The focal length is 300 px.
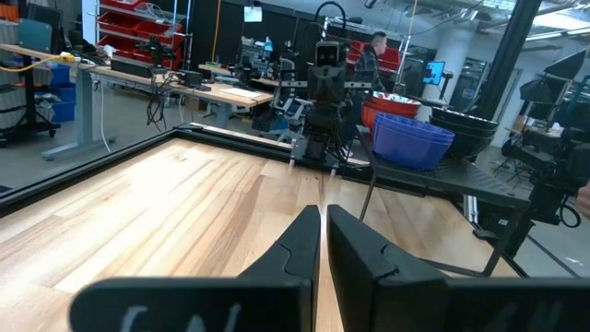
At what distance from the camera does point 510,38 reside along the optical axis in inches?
24.09

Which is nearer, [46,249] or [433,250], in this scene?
[46,249]

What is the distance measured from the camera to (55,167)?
2270 millimetres

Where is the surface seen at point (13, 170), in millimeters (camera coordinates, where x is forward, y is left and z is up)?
(2117, 2034, -6)

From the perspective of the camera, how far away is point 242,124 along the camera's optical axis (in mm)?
2993

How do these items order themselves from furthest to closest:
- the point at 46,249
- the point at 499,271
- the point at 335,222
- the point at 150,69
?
the point at 150,69 > the point at 499,271 > the point at 46,249 > the point at 335,222

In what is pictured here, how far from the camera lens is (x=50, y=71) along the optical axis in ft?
8.893

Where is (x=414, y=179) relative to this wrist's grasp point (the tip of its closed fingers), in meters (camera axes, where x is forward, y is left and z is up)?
(0.299, -0.150, 0.005)

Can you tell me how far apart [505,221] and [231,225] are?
2.238 ft

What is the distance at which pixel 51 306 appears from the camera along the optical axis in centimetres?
26.4

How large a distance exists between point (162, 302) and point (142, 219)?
1.420ft

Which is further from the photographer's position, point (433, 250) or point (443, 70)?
point (443, 70)

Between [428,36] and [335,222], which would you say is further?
[428,36]

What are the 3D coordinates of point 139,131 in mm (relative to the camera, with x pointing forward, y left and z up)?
(3212, 1708, 410)

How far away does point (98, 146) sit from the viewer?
8.982ft

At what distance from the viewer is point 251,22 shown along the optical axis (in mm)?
4138

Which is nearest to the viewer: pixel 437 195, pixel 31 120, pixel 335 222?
pixel 335 222

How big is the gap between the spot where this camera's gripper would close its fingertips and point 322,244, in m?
0.347

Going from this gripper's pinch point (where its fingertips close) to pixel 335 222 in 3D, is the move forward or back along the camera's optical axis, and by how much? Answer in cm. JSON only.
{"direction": "back", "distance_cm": 2.0}

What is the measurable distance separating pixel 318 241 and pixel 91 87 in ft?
10.186

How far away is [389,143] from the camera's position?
429 millimetres

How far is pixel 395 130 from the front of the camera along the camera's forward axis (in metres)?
0.416

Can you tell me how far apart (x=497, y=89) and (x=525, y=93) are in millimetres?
3807

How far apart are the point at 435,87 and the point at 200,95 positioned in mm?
2867

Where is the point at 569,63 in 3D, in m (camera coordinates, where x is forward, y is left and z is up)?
(3.266, -2.998, 1.171)

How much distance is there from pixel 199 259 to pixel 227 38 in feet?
14.474

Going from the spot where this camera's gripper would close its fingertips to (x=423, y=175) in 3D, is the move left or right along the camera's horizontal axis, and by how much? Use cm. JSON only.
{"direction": "right", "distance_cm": 16.4}
